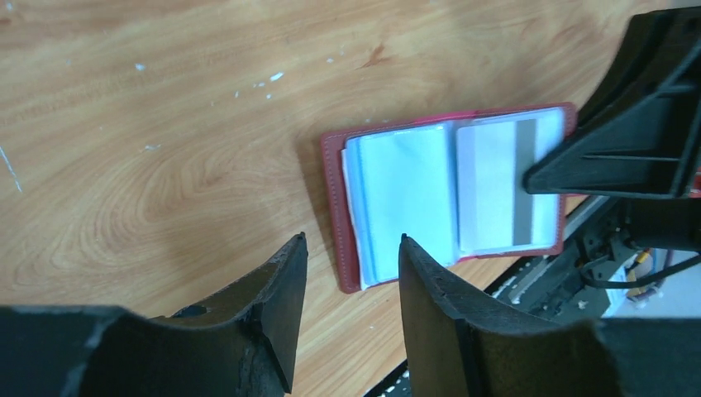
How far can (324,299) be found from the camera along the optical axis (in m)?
0.227

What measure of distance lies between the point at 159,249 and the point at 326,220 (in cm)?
9.4

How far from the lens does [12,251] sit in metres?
0.154

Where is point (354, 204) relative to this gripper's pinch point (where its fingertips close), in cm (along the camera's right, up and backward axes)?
(0.0, 1.6, -6.4)

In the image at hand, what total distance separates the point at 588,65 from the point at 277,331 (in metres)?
0.433

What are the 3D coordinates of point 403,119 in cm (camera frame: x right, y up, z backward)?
(3.4, 5.9, -25.7)

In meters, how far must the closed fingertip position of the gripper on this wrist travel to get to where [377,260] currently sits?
0.079

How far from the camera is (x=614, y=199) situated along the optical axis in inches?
15.35

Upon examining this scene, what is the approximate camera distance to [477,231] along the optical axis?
23.3cm

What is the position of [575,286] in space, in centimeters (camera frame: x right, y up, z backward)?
(22.2, -8.6, -35.9)

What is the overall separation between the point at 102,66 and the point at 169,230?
8.5 cm

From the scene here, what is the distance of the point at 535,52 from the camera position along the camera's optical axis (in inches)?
13.06

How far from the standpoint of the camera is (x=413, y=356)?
0.113 meters

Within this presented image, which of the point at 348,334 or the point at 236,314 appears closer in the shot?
the point at 236,314

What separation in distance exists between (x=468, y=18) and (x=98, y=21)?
0.832ft

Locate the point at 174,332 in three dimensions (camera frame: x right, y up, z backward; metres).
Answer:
(-0.021, -0.015, -0.041)

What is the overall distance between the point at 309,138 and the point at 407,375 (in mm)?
183

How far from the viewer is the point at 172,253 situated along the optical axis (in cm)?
18.4

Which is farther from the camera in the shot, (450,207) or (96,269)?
(450,207)

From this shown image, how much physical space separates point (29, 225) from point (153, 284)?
0.057 metres

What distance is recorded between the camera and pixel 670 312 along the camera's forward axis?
1.551 feet

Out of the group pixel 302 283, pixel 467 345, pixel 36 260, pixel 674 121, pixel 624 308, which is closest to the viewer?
pixel 467 345

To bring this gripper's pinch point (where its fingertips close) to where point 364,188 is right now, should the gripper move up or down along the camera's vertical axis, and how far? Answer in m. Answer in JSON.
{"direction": "up", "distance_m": 0.026}

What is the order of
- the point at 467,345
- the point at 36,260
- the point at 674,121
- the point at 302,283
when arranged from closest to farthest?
the point at 467,345
the point at 302,283
the point at 36,260
the point at 674,121

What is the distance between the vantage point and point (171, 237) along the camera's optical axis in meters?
0.184

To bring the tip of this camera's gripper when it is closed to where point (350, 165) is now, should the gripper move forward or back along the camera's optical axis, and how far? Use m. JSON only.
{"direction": "forward", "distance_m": 0.058}

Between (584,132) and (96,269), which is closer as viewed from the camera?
(96,269)
